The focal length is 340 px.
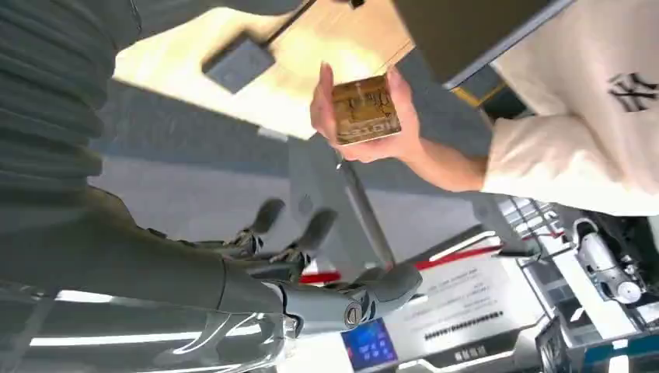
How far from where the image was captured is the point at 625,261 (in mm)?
1416

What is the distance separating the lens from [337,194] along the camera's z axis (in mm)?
1528

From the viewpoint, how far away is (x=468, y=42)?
0.406ft

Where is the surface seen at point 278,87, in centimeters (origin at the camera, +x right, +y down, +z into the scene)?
(-6.9, -13.8, 45.3)

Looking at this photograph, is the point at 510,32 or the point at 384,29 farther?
the point at 384,29

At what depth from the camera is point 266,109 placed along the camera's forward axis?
1.599 feet

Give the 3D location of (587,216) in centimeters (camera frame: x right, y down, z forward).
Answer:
(114.0, 12.0, 147.6)

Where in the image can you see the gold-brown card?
(365, 111)

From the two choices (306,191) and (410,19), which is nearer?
(410,19)

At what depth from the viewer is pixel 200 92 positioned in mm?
417

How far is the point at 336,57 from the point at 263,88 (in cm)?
10.4

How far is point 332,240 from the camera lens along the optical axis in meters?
1.39

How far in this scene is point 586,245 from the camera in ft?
4.80

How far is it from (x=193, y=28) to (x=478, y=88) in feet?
7.23

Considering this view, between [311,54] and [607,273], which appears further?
[607,273]

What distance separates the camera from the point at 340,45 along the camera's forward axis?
423 mm

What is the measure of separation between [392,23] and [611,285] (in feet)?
5.32

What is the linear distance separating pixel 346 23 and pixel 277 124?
0.629ft
